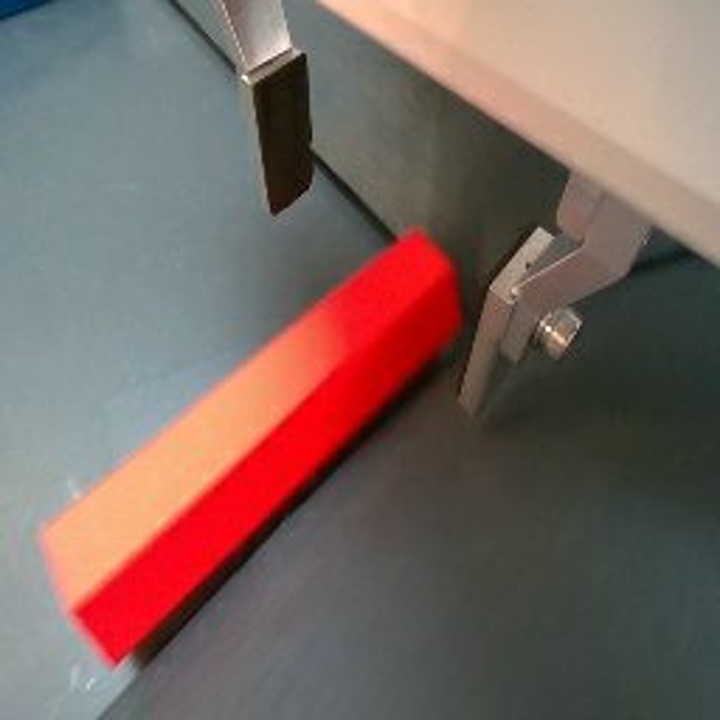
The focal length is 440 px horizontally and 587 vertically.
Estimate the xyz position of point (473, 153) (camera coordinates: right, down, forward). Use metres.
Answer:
(0.054, -0.068, 0.193)

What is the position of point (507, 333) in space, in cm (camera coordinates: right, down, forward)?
(4.1, -0.5, 11.5)

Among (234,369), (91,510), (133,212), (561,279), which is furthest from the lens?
(133,212)

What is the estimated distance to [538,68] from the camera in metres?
0.068

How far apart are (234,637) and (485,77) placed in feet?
0.395

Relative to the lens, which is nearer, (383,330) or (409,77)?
(383,330)

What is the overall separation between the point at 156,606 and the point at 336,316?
0.296 ft

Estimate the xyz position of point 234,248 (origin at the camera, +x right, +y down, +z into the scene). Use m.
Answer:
(-0.059, -0.042, 0.222)

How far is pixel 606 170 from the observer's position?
0.068 m

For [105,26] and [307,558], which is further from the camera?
[105,26]

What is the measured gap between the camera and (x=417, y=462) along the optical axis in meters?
0.142

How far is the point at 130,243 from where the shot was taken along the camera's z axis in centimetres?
22.1

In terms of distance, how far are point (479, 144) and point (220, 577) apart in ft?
0.551

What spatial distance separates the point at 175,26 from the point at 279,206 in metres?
0.227

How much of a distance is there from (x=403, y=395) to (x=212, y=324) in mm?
91

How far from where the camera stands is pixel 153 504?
0.418ft

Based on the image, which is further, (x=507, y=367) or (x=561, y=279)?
(x=507, y=367)

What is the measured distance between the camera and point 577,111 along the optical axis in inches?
2.63

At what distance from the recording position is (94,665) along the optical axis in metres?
0.141

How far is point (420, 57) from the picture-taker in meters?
0.080

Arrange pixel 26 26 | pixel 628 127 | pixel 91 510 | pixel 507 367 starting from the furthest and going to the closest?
pixel 26 26 → pixel 507 367 → pixel 91 510 → pixel 628 127

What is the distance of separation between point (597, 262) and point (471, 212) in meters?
0.109

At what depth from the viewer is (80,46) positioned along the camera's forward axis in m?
0.299
